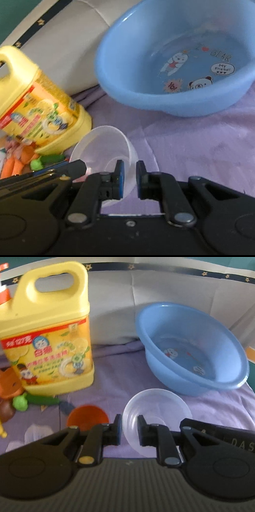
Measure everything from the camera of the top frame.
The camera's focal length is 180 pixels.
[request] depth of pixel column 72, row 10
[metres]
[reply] 0.295
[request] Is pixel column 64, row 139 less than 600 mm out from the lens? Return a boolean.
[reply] True
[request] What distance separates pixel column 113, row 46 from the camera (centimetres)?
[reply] 28.3
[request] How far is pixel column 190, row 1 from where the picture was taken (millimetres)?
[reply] 260
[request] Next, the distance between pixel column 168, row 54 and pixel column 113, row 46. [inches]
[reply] 4.3
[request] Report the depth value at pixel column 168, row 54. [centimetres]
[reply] 32.2
